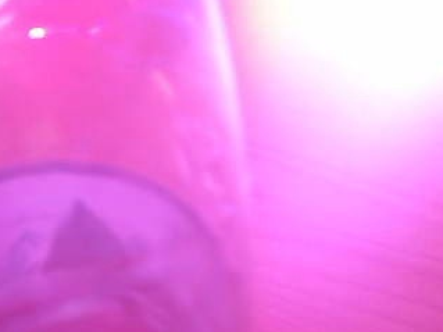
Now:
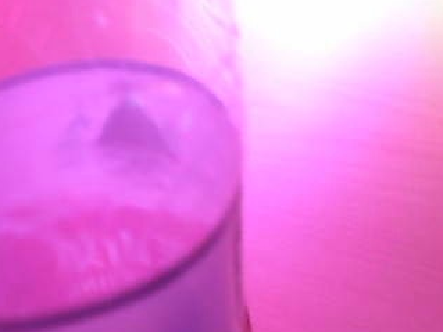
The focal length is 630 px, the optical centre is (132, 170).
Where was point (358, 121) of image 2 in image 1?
[349, 218]
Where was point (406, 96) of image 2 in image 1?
[410, 191]
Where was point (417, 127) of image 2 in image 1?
[416, 231]
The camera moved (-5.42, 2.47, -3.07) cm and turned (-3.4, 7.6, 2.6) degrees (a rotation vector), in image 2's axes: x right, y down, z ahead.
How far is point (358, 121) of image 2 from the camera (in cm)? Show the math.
In image 1: (349, 218)
Lens distortion: small
Corrected for the turn = (349, 218) rotated by (3.4, -7.6, -2.6) degrees = (260, 172)
Parallax in x = 260 - 358 = -98 px
Pixels from centre = 260 - 132 = 128 px
Depth = (focal length * move right - pixels from centre * move ahead) / parallax = (630 * (-5.42) - 128 * (-3.07)) / (-98) = (-3414.6 - (-392.96)) / (-98) = -3021.64 / (-98) = 30.8 cm
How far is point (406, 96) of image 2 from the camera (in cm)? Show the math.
In image 1: (410, 191)
Lens distortion: small
Corrected for the turn = (410, 191) rotated by (3.4, -7.6, -2.6) degrees = (315, 143)
Parallax in x = 315 - 406 = -91 px
Pixels from centre = 315 - 132 = 183 px
Depth = (focal length * move right - pixels from centre * move ahead) / parallax = (630 * (-5.42) - 183 * (-3.07)) / (-91) = (-3414.6 - (-561.81)) / (-91) = -2852.79 / (-91) = 31.3 cm
